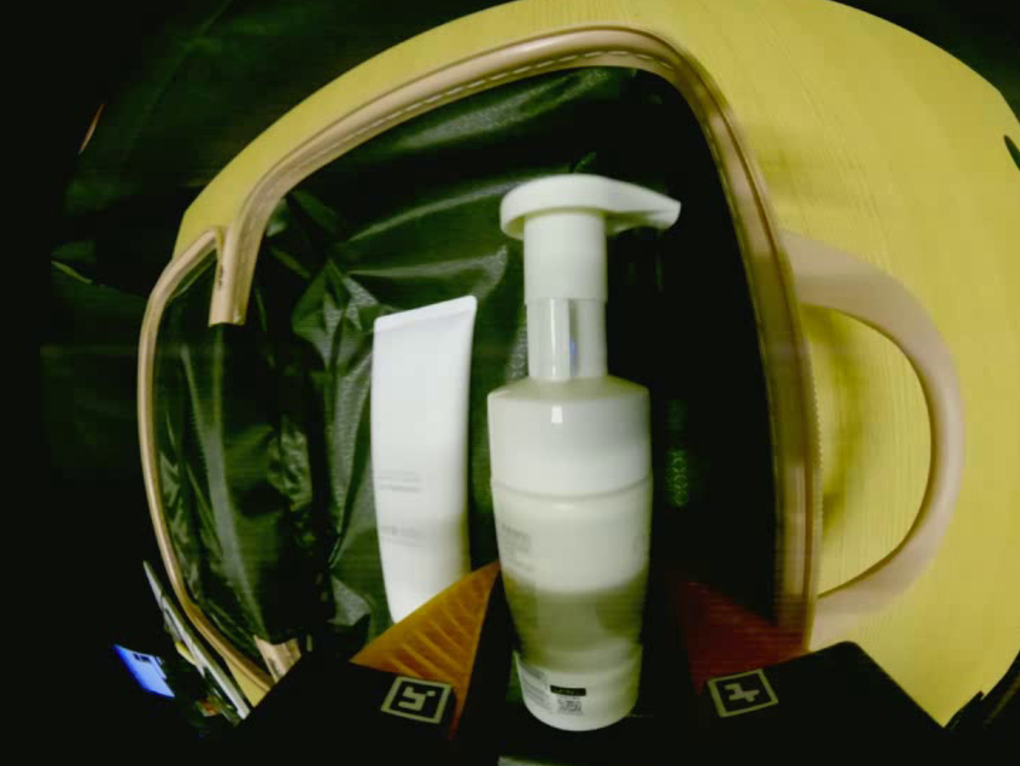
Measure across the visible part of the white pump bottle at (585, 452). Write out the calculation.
Real size ~ 3.4 cm
Endpoints: (491, 445), (649, 458)
Apparent size = sqrt((649 - 491)**2 + (458 - 445)**2) = 159 px
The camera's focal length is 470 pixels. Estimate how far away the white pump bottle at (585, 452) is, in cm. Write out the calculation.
Distance from the camera = focal length * real size / apparent size = 470 * 3.4 / 159 = 10.1 cm
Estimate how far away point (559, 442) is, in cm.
9.3
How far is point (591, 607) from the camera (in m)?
0.099
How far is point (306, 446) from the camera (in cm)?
23.3
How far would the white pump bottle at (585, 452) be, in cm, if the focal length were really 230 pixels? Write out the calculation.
Distance from the camera = focal length * real size / apparent size = 230 * 3.4 / 159 = 4.9 cm
